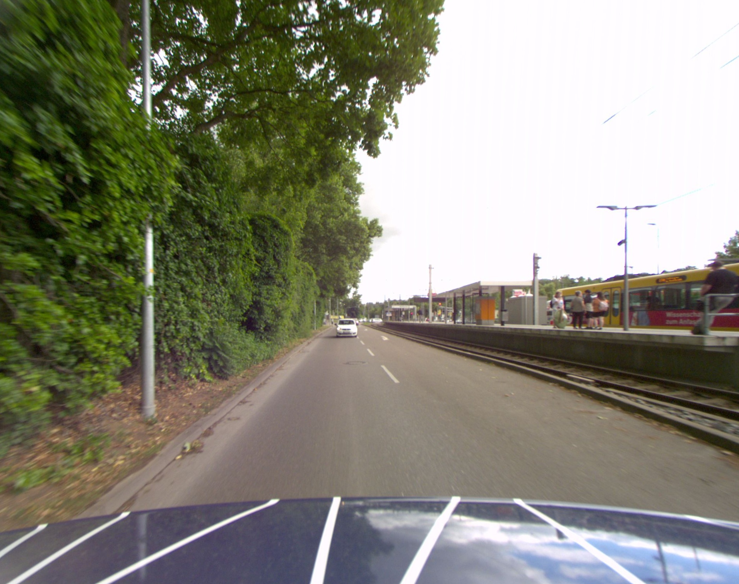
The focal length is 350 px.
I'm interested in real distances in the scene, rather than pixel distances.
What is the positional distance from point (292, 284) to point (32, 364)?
10.5 m

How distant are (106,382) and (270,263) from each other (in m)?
8.57

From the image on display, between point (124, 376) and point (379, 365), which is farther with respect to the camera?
point (379, 365)

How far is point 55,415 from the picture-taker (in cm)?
315

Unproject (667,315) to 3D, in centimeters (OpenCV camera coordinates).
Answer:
(1326, 117, 1717)

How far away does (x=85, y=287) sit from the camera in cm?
362

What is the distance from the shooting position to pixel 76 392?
341cm

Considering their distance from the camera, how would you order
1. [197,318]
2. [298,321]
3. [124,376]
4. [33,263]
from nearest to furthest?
[33,263], [124,376], [197,318], [298,321]

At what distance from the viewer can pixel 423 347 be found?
18647mm

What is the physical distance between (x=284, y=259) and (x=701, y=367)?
1183 cm

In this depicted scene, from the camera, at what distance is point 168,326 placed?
538 centimetres

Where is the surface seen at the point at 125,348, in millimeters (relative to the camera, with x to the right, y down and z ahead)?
(-2885, 667, 3855)

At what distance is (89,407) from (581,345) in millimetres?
13995

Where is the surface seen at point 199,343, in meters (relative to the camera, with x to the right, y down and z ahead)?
(-3.22, 0.97, 6.28)

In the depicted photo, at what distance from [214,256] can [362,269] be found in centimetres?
4917

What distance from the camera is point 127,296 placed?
405 cm

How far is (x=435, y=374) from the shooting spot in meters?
10.2

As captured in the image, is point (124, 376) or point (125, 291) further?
point (125, 291)

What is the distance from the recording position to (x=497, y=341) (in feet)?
63.5

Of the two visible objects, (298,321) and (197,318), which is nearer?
(197,318)

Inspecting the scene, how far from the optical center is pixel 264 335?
12.3 metres

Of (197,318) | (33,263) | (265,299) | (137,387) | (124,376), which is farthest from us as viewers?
(265,299)

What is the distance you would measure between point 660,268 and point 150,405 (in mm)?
41564
